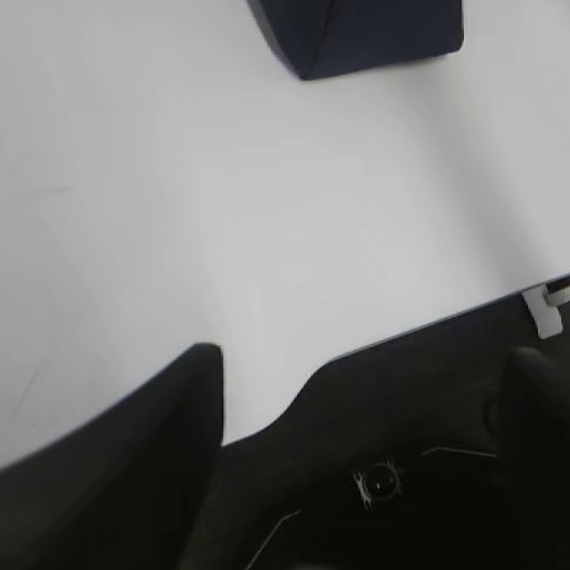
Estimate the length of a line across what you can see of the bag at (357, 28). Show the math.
Actual span ~ 13.8 cm
Edges: (273, 28), (463, 28)
Apparent span = 463 - 273 = 190 px
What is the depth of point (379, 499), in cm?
86.3
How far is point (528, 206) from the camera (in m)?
0.45
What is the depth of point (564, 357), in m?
1.18
